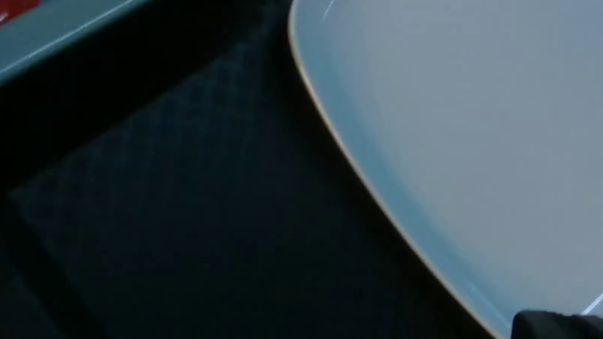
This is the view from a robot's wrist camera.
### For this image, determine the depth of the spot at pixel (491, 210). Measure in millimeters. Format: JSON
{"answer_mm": 334}

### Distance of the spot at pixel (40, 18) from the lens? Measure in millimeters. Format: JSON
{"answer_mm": 201}

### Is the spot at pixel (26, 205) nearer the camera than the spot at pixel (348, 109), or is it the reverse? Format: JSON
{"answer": "spot at pixel (26, 205)"}

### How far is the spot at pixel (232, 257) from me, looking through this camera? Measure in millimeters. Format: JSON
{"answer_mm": 292}

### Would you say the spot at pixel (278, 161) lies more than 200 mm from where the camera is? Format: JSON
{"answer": true}

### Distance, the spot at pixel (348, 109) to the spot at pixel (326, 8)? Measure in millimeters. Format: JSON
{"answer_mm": 48}

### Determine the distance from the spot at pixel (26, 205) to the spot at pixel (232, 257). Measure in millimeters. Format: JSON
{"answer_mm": 85}

